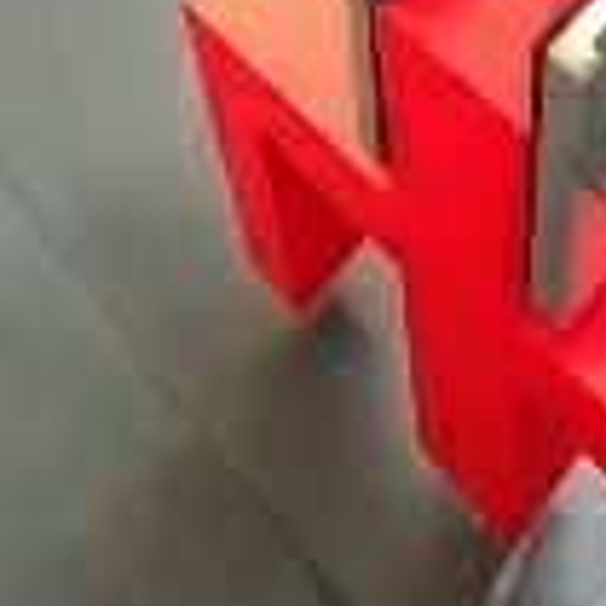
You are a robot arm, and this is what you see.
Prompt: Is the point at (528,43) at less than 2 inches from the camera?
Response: No

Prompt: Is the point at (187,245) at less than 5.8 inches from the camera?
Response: No

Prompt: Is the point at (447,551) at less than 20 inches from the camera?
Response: Yes

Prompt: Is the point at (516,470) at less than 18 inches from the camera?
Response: Yes

